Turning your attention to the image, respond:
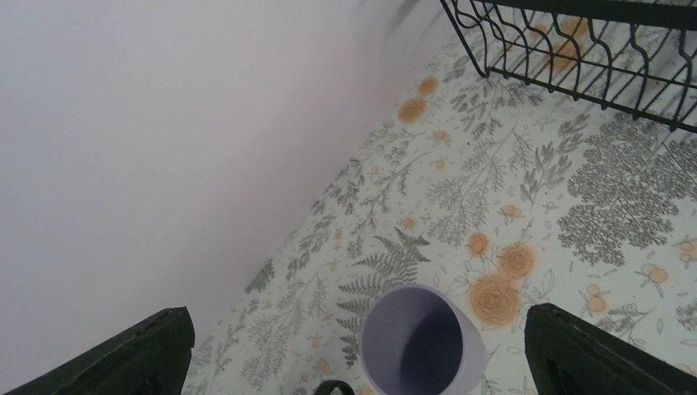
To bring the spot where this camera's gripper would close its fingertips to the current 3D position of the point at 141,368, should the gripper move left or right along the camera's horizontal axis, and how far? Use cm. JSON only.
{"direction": "left", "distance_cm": 4.6}

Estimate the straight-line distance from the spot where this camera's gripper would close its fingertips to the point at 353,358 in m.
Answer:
0.30

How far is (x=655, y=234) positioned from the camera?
27.8 cm

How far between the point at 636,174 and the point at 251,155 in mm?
378

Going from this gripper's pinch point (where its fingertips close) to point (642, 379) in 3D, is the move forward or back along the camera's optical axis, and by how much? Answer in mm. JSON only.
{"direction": "back", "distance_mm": 38}

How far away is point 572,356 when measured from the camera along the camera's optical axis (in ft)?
0.24

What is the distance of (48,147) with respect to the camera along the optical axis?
0.30 meters

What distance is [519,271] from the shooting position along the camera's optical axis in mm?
320

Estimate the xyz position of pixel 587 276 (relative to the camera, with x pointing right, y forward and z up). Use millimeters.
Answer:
(196, 291, -66)

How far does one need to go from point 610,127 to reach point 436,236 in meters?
0.19

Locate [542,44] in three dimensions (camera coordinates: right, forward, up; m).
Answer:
(0.226, 0.412, 0.178)

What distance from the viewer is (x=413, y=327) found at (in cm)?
29.6

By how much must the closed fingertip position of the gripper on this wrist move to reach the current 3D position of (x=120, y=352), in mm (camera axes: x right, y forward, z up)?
(-47, -26, 4)

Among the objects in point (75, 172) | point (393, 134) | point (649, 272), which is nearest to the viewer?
point (649, 272)

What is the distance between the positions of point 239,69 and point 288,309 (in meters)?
0.28

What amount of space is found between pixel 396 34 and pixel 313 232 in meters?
0.28

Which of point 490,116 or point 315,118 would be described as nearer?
point 490,116

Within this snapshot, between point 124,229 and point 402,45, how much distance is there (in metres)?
0.39

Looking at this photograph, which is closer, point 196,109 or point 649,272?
point 649,272

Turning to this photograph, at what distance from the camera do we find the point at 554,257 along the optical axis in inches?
12.20

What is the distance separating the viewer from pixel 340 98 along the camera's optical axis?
0.45 m

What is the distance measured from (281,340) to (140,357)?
383 mm

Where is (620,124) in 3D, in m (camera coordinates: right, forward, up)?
(0.252, 0.328, 0.067)

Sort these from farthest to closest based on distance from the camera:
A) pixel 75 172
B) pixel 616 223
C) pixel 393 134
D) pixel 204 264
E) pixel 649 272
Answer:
pixel 393 134, pixel 204 264, pixel 75 172, pixel 616 223, pixel 649 272

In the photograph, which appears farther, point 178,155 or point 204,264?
point 204,264

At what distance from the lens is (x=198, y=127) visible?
0.36 metres

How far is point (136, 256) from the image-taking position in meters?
0.39
